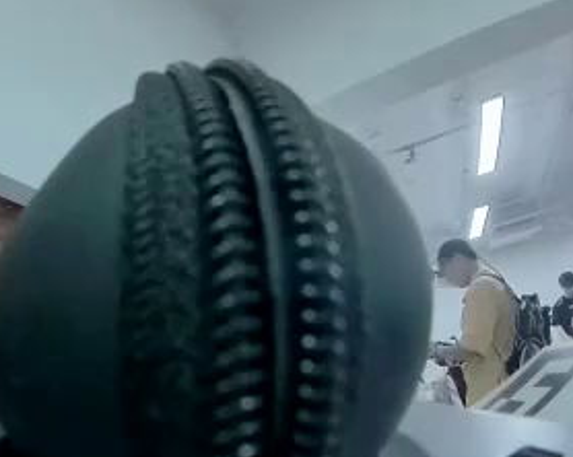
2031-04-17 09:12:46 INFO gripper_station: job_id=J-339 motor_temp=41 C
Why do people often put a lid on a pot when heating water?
A lid keeps the heat in, so the water boils sooner.
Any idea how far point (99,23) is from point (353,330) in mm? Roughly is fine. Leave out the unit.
1078
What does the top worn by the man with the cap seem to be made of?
It seems to be made of fabric.
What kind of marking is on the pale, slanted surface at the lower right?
Bold, blocky black shapes
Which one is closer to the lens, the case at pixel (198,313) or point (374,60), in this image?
case at pixel (198,313)
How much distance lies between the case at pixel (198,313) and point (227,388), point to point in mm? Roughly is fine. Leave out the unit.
17
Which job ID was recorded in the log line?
The job ID recorded was J-339.
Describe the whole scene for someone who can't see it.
A dark, rounded object with what looks like a toothed zipper running down it fills most of the view. Behind it on the right, a man in a cap with a backpack looks down towards his hands, and another person is at the edge of the view. The room has pale walls and bright ceiling lights.
